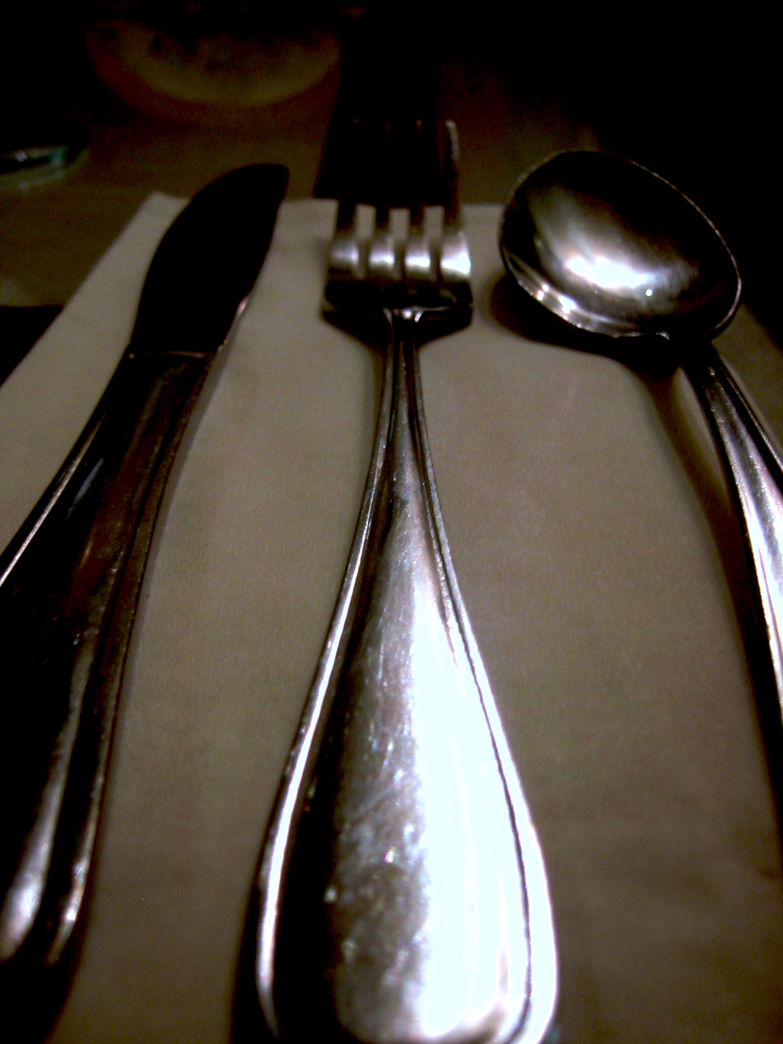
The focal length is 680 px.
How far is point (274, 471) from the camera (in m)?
0.09
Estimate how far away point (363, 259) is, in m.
0.12
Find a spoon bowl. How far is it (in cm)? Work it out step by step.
Position in the image: (617, 248)
Opposite edges: (509, 201), (736, 305)
Size in the image = sqrt((736 - 509)**2 + (305 - 201)**2) = 250 px
Actual size ~ 4.5 cm
Depth = focal length * actual size / size in the image = 680 * 4.5 / 250 = 12.2 cm
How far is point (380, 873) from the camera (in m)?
0.06
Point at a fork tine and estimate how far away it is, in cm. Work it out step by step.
Position in the image: (452, 214)
Opposite edges: (450, 120), (457, 281)
Size in the image = sqrt((457 - 450)**2 + (281 - 120)**2) = 161 px
Actual size ~ 3.0 cm
Depth = focal length * actual size / size in the image = 680 * 3.0 / 161 = 12.7 cm
